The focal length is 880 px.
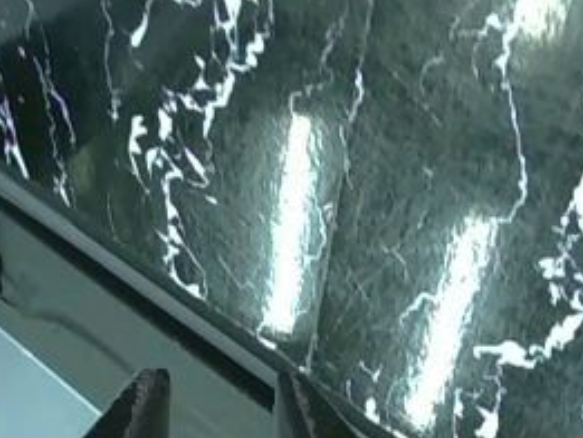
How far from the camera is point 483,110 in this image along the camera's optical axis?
0.831 feet

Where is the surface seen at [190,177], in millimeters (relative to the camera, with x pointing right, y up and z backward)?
(-42, 17, -362)

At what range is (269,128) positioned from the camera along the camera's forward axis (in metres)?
0.32

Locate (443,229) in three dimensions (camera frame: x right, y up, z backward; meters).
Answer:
(0.048, -0.003, -0.285)

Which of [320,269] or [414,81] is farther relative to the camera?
[320,269]

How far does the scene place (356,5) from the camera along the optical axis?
0.867ft

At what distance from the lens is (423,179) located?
0.28 m

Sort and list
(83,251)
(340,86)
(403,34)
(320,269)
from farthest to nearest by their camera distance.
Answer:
(83,251)
(320,269)
(340,86)
(403,34)

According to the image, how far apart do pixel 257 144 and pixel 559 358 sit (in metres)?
0.13

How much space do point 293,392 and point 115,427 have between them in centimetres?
2.9

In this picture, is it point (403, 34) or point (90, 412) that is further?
point (90, 412)

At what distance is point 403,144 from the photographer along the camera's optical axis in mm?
279

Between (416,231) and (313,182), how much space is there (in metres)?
0.04

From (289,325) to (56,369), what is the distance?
9.77 inches

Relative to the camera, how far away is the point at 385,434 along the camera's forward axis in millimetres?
362

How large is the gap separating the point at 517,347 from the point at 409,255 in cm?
4.6

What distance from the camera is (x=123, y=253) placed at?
1.420ft

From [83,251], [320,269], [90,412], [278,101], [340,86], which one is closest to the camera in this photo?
[340,86]

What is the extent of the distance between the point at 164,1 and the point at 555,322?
175 mm

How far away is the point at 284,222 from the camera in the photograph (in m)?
0.34

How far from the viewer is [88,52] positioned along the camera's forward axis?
1.202 ft

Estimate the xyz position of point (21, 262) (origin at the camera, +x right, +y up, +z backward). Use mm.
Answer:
(-162, -26, -514)

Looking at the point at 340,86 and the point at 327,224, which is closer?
the point at 340,86
